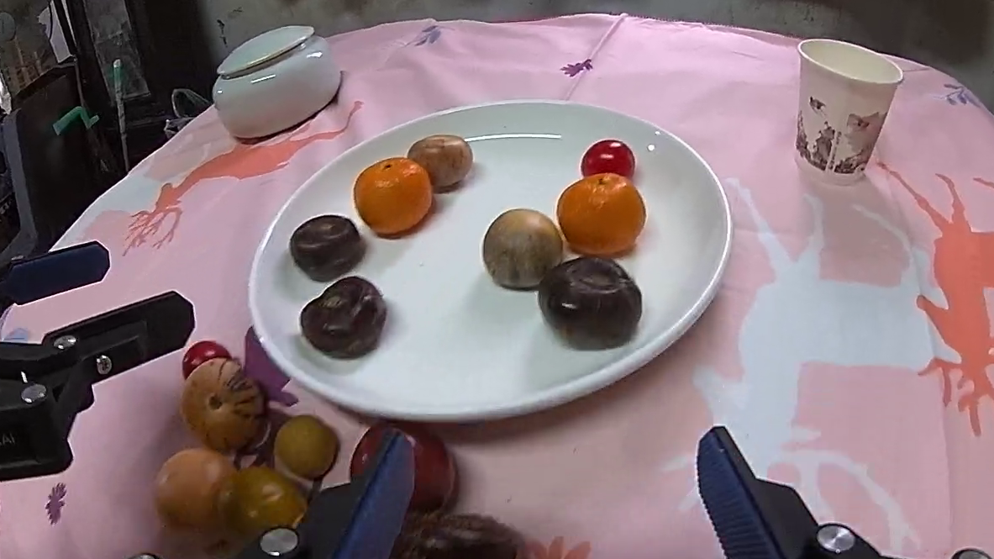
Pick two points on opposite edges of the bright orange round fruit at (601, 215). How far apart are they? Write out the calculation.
Actual size ≈ 4.3 cm
Opposite edges: (561, 229), (643, 202)
Apparent size = √((643 − 561)² + (229 − 202)²) = 86 px
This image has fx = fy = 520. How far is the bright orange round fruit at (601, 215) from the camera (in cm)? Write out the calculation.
Distance from the camera = focal length × actual size ÷ apparent size = 520 × 4.3 ÷ 86 = 26.0 cm
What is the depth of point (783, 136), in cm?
34.4
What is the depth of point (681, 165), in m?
0.286
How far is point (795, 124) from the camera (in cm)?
35.2
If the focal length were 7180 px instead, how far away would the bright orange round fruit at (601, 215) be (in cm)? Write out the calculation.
Distance from the camera = focal length × actual size ÷ apparent size = 7180 × 4.3 ÷ 86 = 359.0 cm
